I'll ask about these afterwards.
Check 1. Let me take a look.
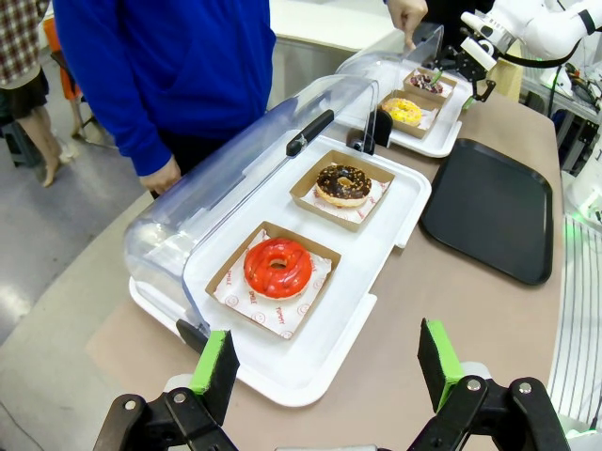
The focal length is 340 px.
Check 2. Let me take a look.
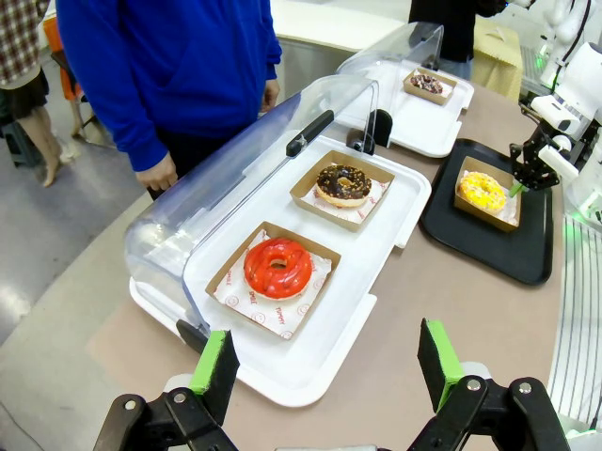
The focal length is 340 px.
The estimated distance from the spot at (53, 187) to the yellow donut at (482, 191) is 257 cm.
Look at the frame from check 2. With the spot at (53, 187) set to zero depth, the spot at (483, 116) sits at -118 cm.
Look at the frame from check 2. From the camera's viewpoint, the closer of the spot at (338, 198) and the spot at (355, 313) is the spot at (355, 313).
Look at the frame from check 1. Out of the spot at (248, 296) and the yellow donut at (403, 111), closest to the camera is the spot at (248, 296).
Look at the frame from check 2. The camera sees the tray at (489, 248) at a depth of 52 cm.
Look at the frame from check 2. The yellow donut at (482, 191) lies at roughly 55 cm from the camera.
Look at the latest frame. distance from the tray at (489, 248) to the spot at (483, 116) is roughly 49 cm
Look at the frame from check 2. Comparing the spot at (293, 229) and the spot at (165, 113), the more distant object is the spot at (165, 113).
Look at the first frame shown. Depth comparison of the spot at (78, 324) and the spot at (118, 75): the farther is the spot at (78, 324).
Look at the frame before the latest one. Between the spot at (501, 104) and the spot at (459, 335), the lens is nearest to the spot at (459, 335).
